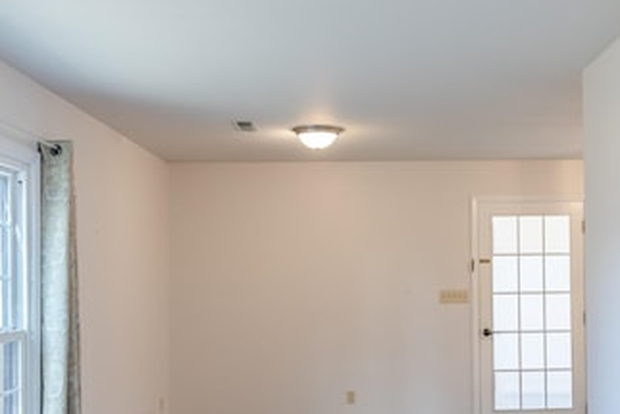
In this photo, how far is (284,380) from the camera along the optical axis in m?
5.76

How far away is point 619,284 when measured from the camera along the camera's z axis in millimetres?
2779

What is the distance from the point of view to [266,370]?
5779 millimetres

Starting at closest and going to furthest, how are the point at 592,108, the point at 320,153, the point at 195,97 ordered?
the point at 592,108
the point at 195,97
the point at 320,153

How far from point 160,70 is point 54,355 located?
1477mm

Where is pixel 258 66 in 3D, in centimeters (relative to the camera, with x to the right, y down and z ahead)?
(-22, -63, 320)

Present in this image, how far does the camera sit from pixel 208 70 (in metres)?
3.27

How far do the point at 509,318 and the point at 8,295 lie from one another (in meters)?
3.90

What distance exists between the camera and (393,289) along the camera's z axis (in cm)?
576

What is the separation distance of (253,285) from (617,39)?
3792 mm

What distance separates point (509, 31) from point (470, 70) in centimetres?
52

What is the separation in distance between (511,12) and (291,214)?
11.7ft

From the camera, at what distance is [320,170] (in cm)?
588

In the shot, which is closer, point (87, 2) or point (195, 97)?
point (87, 2)

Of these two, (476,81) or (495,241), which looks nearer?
(476,81)

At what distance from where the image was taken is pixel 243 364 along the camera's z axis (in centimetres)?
580

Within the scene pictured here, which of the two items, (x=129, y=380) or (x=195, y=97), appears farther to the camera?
(x=129, y=380)

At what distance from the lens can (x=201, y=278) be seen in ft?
19.3

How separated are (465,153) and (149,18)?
3.34 metres

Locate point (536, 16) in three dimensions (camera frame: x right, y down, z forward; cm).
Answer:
(85, -71, 255)

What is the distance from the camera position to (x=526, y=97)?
12.2 feet

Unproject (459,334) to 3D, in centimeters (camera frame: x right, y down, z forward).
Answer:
(128, 109, 568)

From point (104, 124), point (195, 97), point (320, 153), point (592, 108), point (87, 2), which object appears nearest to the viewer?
point (87, 2)
